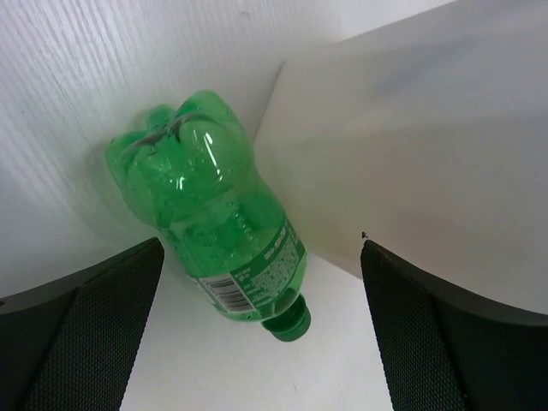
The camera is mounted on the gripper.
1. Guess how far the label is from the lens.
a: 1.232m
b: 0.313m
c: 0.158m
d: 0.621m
c
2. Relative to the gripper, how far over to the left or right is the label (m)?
0.005m left.
